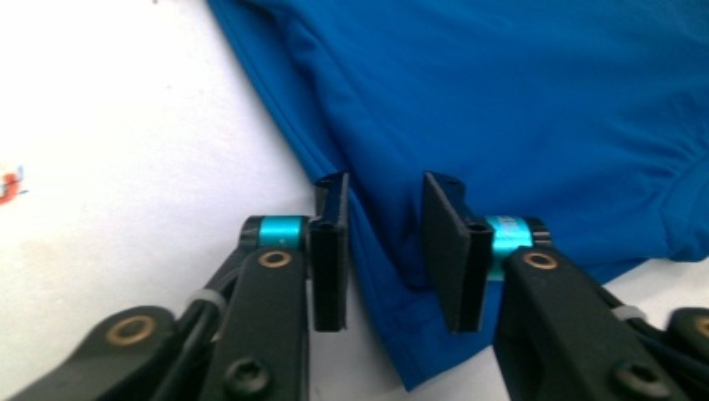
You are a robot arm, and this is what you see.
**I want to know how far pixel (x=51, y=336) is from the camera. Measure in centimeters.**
8.6 centimeters

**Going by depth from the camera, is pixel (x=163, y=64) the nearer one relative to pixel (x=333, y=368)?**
No

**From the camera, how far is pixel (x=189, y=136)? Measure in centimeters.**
12.1 centimeters

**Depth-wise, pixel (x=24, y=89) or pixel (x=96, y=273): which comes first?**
Pixel (x=96, y=273)

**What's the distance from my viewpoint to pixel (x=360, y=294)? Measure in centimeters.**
9.8 centimeters

